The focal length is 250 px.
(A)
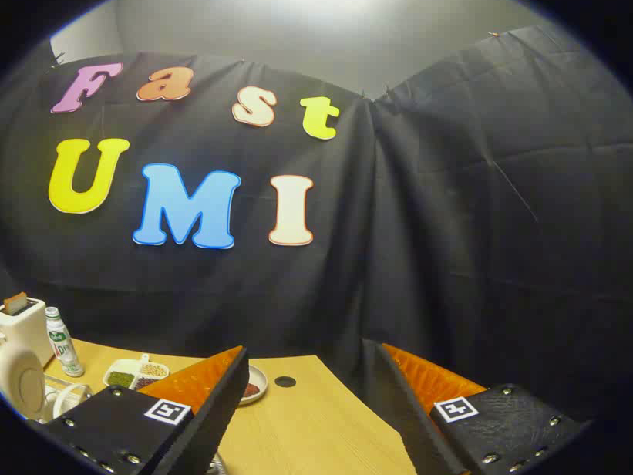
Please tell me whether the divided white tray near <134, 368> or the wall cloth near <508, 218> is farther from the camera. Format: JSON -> {"estimate": "wall cloth"}
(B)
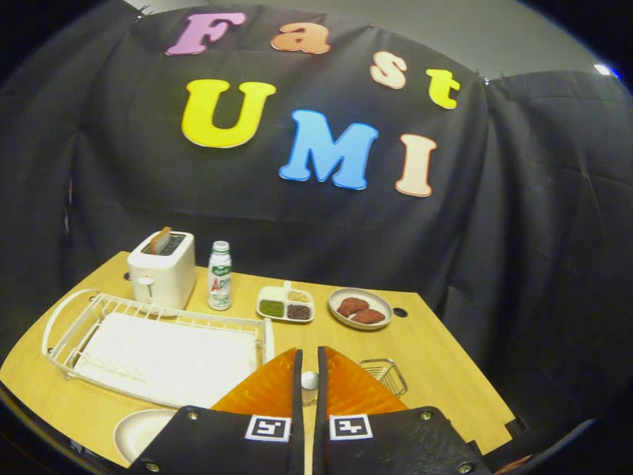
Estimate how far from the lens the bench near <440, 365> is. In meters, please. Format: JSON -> {"estimate_m": 0.490}
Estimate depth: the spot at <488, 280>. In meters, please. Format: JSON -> {"estimate_m": 0.908}
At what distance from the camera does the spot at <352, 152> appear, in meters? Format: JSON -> {"estimate_m": 0.908}
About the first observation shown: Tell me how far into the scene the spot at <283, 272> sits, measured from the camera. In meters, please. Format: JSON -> {"estimate_m": 0.893}
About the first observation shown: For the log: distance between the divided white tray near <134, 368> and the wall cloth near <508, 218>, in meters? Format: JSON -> {"estimate_m": 1.077}
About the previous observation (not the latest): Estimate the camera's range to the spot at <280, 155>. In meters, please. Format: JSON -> {"estimate_m": 0.956}
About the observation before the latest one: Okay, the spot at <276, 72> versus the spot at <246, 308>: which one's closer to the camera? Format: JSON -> {"estimate": "spot at <246, 308>"}
